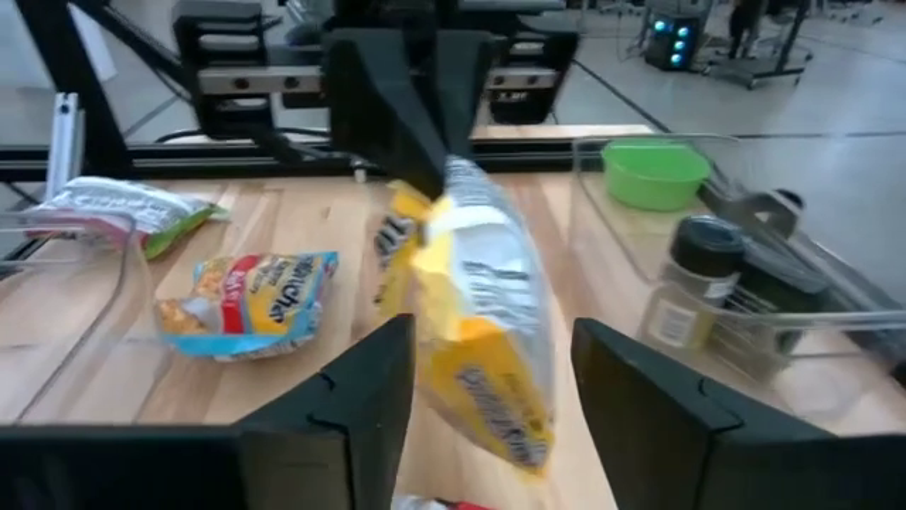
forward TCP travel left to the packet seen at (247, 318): 17.4 centimeters.
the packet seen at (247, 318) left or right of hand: Left.
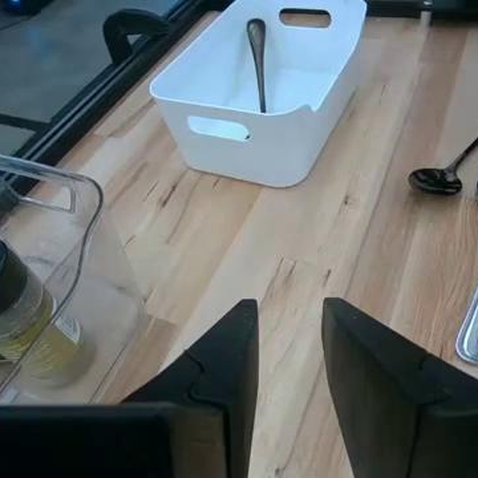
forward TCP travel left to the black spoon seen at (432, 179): 23.6 centimeters.
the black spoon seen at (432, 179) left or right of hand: Right.
